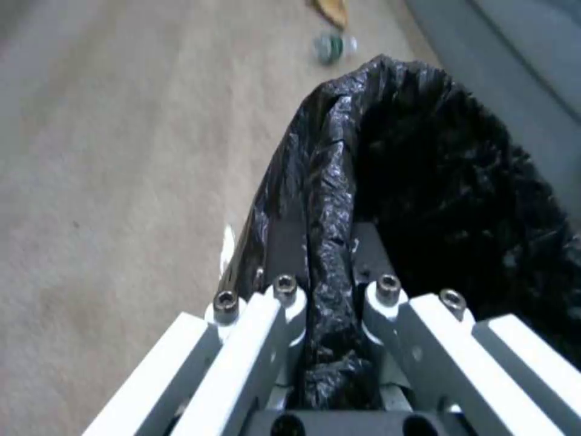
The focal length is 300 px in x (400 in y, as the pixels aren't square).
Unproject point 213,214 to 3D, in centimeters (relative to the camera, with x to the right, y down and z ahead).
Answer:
(-13.1, -0.2, 50.0)

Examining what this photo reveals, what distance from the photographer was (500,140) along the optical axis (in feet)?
0.616

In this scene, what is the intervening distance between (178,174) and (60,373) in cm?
28.0

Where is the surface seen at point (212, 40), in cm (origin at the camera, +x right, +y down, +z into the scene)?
(-21.0, -35.4, 78.8)

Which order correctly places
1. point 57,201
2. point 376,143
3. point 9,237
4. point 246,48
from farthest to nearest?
point 246,48
point 57,201
point 9,237
point 376,143

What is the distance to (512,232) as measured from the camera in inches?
7.71

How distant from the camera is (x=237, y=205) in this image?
1.717ft

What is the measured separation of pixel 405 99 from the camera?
6.66 inches

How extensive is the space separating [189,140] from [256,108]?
17.9cm

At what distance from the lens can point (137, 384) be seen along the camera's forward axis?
6.4 centimetres

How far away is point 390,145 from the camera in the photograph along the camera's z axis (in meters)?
0.183

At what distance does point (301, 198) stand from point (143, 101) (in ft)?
1.903

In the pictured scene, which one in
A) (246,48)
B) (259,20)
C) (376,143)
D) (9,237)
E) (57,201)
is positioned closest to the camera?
(376,143)

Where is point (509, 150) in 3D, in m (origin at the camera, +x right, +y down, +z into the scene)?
(0.141, -0.032, 0.188)

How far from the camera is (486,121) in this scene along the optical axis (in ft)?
0.603

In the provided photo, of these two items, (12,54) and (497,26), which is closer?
(12,54)

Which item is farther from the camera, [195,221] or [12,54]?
[12,54]

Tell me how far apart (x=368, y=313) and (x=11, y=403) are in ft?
1.320

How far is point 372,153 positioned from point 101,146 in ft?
1.659

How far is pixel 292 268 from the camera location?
9.9 cm

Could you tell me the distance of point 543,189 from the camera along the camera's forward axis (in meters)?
0.185

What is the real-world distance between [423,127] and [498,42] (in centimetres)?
93.2
